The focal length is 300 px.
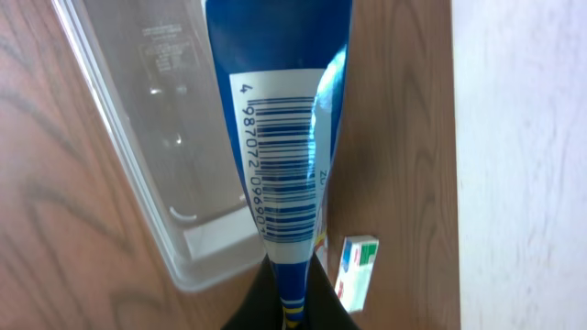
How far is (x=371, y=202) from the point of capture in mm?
467

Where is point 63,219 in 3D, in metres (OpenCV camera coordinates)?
(-0.214, 0.053, 0.278)

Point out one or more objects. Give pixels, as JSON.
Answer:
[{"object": "barcode", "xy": [282, 119]}]

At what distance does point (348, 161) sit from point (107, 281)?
32.3cm

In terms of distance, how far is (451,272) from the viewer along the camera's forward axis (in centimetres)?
64.4

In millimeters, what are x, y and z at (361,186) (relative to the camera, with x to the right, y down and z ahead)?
(107, 34, 449)

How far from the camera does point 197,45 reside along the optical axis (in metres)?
0.29

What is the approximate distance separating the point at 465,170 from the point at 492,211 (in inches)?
3.12

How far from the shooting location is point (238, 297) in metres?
0.39

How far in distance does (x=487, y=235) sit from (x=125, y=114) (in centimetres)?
57.9

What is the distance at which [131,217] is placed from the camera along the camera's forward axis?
1.003 ft

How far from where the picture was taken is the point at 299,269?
69mm

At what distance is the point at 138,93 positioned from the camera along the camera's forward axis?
0.28 m

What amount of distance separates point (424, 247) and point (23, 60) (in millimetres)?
625

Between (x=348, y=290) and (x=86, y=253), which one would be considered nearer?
(x=86, y=253)

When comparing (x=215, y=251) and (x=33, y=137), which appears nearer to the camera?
(x=33, y=137)

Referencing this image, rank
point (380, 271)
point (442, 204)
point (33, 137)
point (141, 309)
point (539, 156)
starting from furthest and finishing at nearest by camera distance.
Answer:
point (442, 204) → point (380, 271) → point (539, 156) → point (141, 309) → point (33, 137)

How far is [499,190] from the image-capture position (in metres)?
0.47
